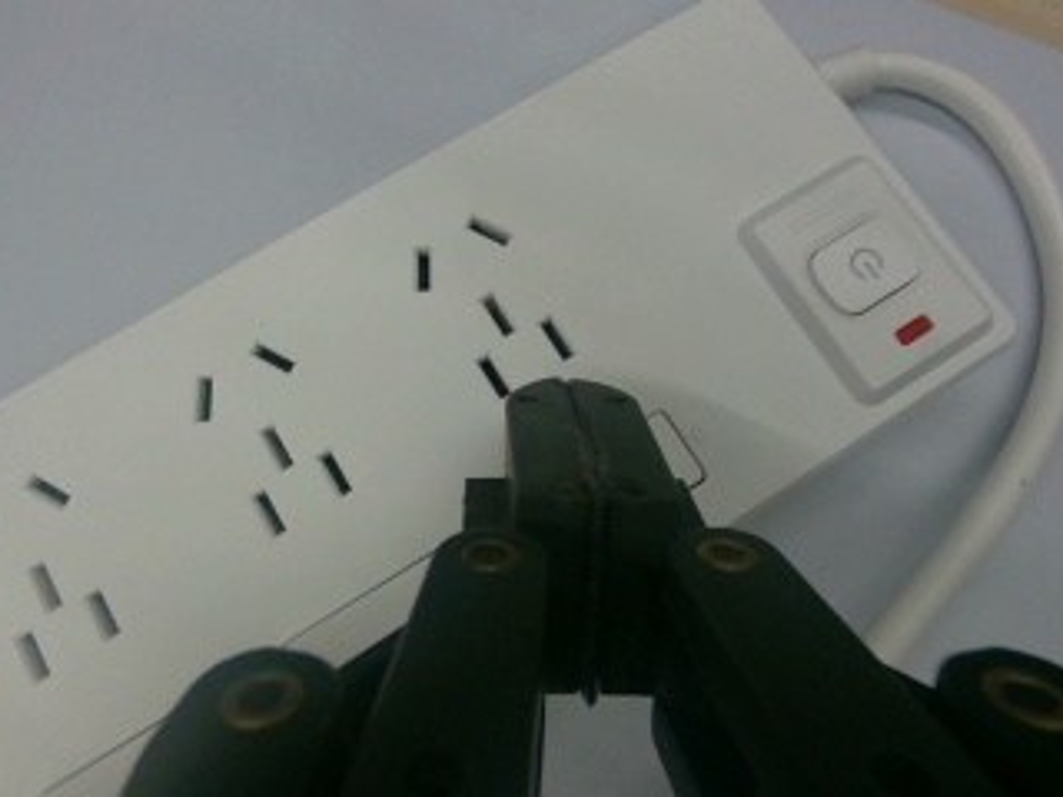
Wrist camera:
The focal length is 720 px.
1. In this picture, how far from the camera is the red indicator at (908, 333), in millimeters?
~122 millimeters
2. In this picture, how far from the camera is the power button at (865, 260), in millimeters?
~125 millimeters
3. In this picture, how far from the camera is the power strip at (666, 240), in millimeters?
~130 millimeters
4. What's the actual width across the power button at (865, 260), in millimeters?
~17 millimeters
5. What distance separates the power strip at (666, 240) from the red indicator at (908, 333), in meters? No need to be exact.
~0.04 meters
